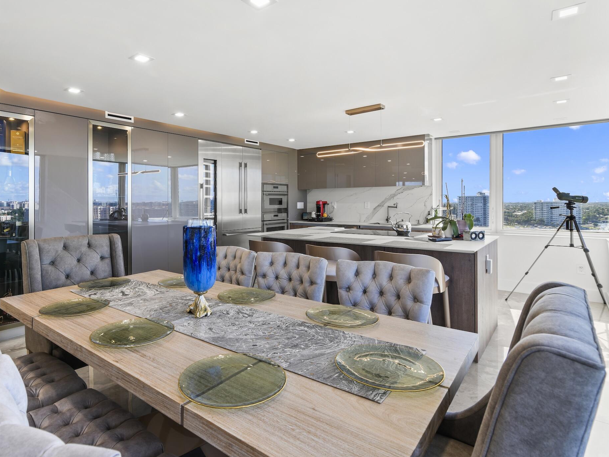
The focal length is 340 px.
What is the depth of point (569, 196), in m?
4.01
